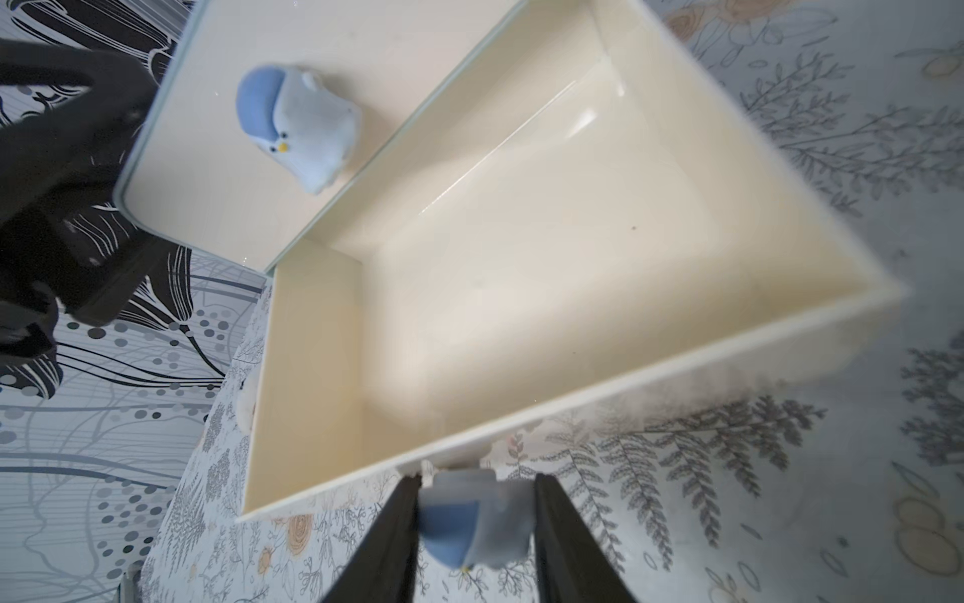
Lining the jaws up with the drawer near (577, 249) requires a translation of 0.037 m right and 0.047 m up.
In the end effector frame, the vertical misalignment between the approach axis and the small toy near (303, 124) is 0.087 m up.
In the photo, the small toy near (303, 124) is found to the left of the gripper.
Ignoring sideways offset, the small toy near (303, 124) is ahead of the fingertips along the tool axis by 0.039 m.
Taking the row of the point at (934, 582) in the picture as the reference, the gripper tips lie above it.
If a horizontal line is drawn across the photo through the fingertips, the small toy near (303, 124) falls above it.
